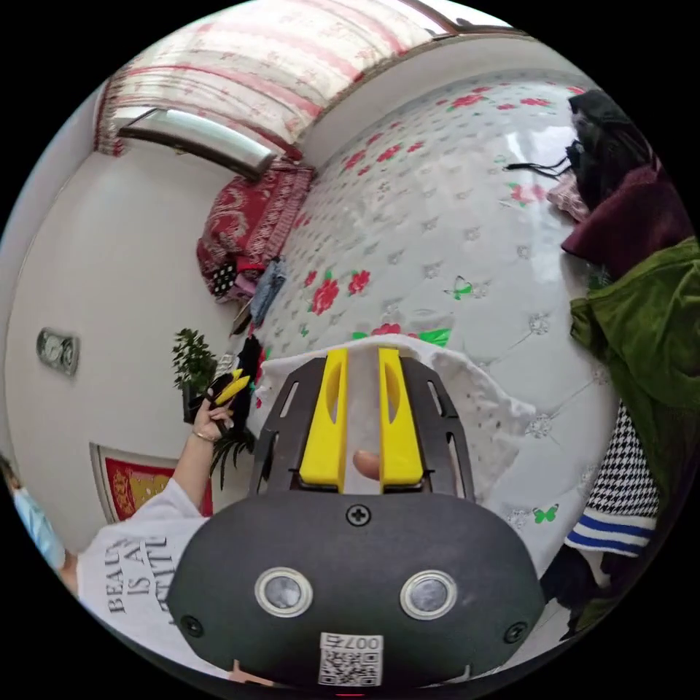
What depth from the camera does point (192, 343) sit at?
1.231 m

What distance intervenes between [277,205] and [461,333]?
1.966 meters

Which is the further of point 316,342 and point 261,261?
point 261,261

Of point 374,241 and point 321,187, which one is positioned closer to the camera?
point 374,241

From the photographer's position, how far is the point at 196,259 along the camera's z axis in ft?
5.266

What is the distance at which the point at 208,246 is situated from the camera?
1.375m

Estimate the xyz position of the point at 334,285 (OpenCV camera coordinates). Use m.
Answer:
(-0.063, -0.283, 0.780)

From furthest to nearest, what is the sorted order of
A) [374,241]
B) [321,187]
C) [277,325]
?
[321,187] > [277,325] > [374,241]

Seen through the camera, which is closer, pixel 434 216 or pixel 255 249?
pixel 434 216

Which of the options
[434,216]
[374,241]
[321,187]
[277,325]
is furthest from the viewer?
[321,187]

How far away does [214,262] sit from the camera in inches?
60.31

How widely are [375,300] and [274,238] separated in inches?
56.91

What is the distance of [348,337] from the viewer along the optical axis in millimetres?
631

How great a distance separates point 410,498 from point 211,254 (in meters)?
2.113

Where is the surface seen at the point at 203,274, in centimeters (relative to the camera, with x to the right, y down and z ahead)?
(-150.0, -83.9, 167.2)

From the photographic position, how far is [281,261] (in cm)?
136.8

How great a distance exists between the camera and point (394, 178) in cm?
70.2

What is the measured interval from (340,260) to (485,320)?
64.6cm

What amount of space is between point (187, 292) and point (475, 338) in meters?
2.329

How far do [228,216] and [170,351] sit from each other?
4.411 ft

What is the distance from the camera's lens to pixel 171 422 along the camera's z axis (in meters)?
1.463

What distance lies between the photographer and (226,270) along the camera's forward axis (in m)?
1.500

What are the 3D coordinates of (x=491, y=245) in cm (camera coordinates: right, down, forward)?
(32.2, -25.4, 36.1)
